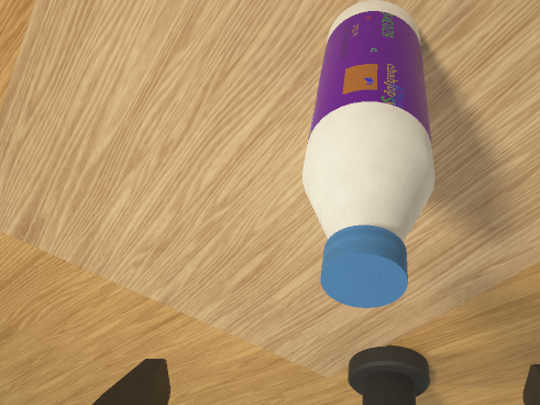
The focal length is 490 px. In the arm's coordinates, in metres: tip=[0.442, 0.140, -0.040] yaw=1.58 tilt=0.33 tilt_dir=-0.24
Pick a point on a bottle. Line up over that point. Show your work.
Bottle: at (368, 152)
Where the gripper would land: (355, 266)
Error right in the picture ≈ 0.002 m
Error up in the picture ≈ 0.015 m
Picture right, in the arm's axes = (cos(yaw), sin(yaw)) = (cos(1.58), sin(1.58)) = (-0.009, 1.000)
Picture up, in the arm's axes = (-sin(yaw), cos(yaw)) = (-1.000, -0.009)
Move = error right × picture right + error up × picture up = 0.002 × (-0.009, 1.000) + 0.015 × (-1.000, -0.009) = (-0.015, 0.002) m
Goal = tip + move = (0.442, 0.140) + (-0.015, 0.002) = (0.427, 0.142) m
Distance to move = √((-0.015)² + 0.002²) = 0.015 m
Already lined up (within 0.02 m)? 0.015 < 0.02, so yes
